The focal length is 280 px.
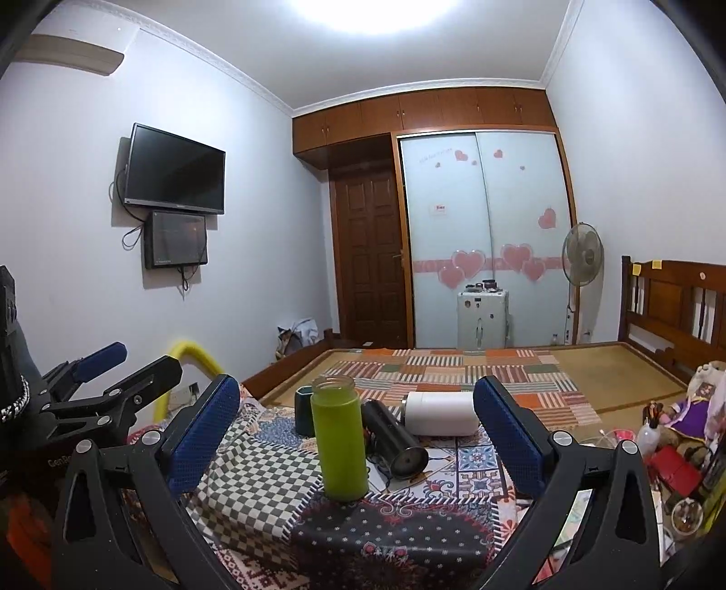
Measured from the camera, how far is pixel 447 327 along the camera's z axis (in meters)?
2.316

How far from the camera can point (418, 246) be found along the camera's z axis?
231.3 cm

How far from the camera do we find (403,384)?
1.148 metres

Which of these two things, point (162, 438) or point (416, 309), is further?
point (416, 309)

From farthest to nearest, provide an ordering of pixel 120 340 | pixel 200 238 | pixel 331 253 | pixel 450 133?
pixel 331 253 → pixel 450 133 → pixel 200 238 → pixel 120 340

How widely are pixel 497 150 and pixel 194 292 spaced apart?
8.263 ft

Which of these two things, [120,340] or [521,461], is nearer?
[521,461]

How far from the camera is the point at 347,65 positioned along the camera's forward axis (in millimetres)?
1678

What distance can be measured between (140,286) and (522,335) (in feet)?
8.866

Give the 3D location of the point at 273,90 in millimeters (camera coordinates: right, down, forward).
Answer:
(-738, -1905, 1928)

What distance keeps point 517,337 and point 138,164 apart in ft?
9.397

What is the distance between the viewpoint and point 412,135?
2.131m

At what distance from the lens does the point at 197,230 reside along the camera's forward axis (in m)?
1.372

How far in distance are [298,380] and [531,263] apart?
78.16 inches

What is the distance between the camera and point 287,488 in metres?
0.348

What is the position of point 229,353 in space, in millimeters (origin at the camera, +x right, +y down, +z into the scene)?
(-837, 347, 1710)

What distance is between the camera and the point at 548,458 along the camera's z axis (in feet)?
0.199

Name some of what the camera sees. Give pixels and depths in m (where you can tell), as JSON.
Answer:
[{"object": "white cup", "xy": [443, 413], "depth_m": 0.442}, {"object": "straw mat", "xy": [613, 372]}, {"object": "patchwork cloth", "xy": [254, 490], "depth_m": 0.337}, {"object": "dark green faceted cup", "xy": [303, 409], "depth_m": 0.517}, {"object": "black cup", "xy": [395, 443], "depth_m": 0.376}]
